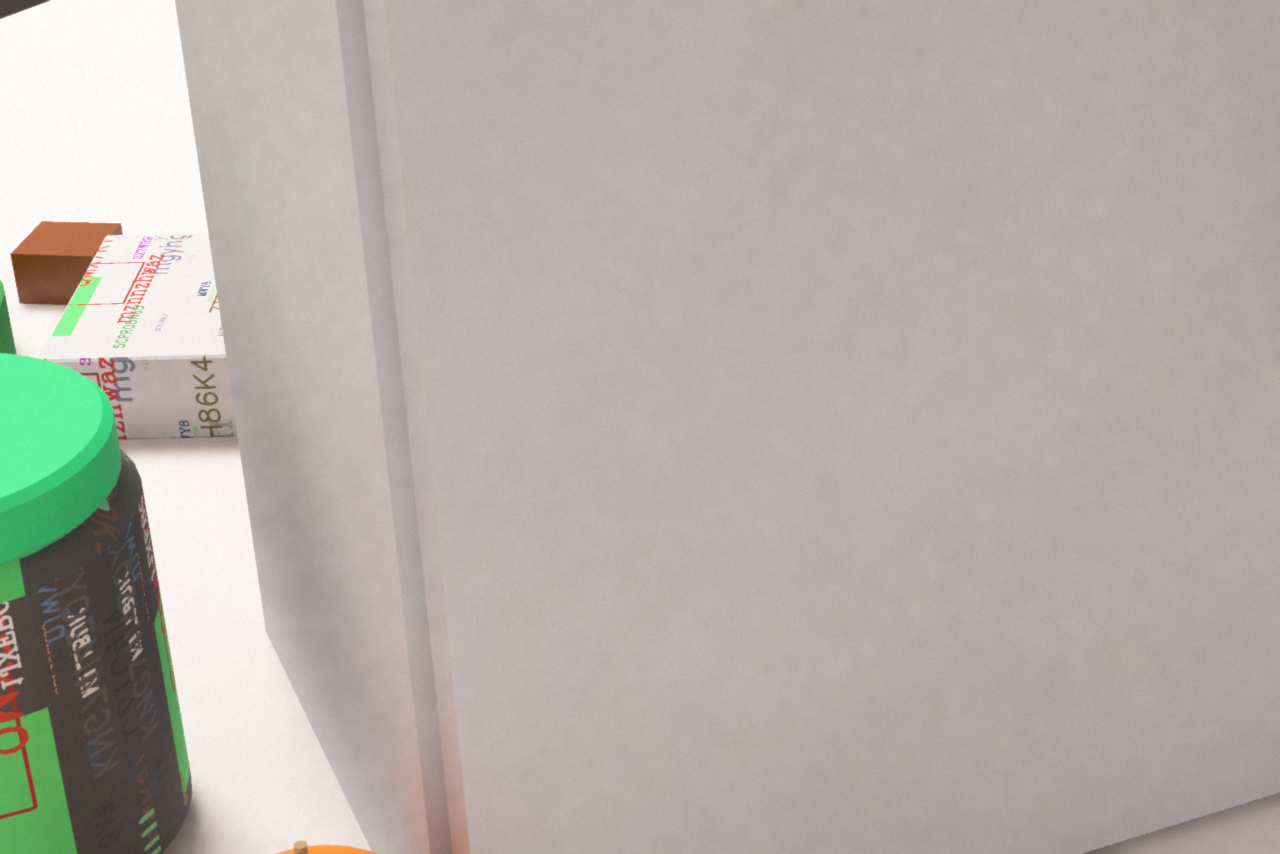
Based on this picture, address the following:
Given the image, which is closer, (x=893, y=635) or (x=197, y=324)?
(x=893, y=635)

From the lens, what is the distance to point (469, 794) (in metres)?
0.451

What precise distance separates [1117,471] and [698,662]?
9.4 centimetres

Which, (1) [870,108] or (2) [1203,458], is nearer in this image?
(1) [870,108]

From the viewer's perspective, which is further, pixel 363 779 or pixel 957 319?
pixel 363 779

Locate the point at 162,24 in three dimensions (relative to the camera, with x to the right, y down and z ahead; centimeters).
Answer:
(-21.5, -18.1, 106.6)

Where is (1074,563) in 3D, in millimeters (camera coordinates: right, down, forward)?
(89, 28, 483)

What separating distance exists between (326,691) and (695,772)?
4.55 inches

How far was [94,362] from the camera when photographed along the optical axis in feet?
2.313

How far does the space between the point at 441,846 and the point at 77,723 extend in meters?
0.085

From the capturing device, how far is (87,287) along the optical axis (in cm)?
75.0

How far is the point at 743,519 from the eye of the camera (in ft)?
1.466

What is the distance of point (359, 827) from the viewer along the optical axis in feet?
1.791

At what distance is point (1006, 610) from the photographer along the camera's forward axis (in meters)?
0.482

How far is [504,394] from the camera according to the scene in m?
0.415

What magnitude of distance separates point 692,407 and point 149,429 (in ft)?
1.065

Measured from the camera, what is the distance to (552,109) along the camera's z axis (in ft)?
1.296
